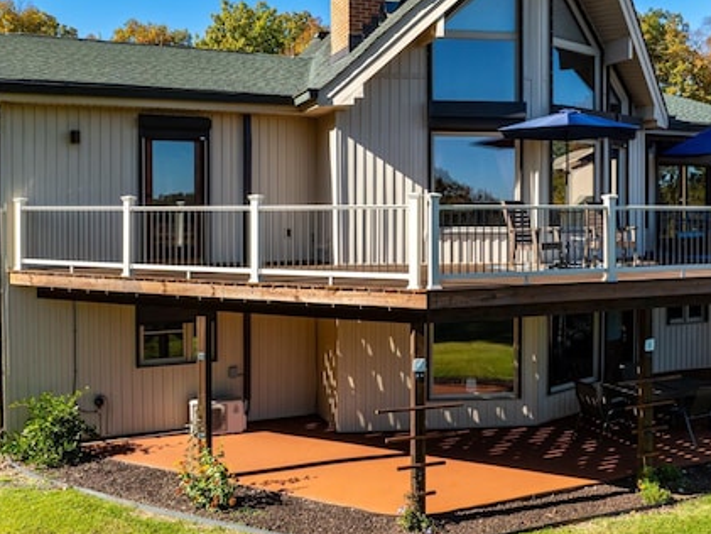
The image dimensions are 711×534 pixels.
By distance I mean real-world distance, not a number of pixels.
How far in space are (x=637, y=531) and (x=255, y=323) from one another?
265 inches

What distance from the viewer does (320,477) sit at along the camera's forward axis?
9196 millimetres

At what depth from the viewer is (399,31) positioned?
30.8ft

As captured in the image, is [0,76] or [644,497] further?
[0,76]

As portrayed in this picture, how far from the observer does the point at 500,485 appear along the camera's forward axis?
28.4 feet

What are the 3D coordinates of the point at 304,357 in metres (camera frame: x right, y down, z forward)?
(-0.87, 1.58, 11.91)

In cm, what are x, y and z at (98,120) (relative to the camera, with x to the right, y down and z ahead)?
(-404, -233, 1061)

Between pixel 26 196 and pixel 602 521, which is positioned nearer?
pixel 602 521

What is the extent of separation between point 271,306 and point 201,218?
3.07 metres

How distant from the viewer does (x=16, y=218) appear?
10297mm

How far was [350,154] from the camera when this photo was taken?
10.4m

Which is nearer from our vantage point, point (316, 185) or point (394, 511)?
point (394, 511)

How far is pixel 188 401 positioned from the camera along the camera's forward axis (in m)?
11.4

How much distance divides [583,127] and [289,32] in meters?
34.0

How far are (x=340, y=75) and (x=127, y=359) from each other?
5.69m

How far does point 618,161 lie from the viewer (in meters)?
11.6

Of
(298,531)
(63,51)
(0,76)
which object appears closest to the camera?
(298,531)

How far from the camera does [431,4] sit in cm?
932

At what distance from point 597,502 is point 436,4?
23.4 ft

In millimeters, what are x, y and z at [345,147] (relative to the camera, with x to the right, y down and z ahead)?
(-154, -1916, 10413)

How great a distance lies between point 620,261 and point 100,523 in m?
7.68

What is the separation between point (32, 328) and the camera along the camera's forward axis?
10.7 meters

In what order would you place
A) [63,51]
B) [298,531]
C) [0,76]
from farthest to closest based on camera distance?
[63,51] > [0,76] > [298,531]
